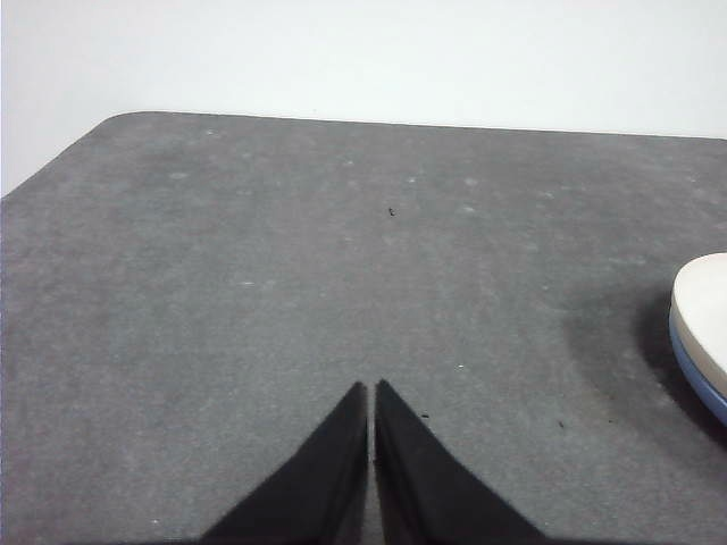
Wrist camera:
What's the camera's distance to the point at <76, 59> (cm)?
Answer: 63.6 centimetres
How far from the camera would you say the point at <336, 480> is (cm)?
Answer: 8.0 centimetres
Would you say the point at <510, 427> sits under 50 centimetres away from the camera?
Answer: yes
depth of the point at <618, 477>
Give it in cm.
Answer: 25.0 centimetres
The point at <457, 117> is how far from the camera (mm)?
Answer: 705 millimetres
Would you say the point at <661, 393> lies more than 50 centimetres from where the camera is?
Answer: no
